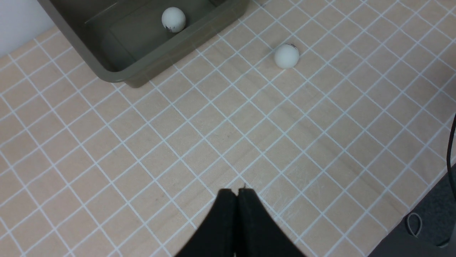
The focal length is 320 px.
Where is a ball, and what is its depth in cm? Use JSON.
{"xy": [173, 16], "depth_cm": 52.2}
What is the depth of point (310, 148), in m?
0.485
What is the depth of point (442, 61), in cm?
53.9
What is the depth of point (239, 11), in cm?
53.6
